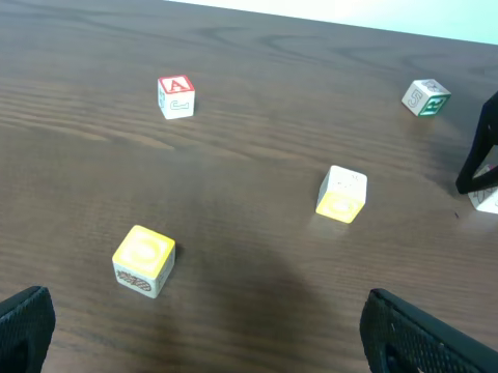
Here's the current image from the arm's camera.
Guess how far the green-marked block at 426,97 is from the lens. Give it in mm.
367
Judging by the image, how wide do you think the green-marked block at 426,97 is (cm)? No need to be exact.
4
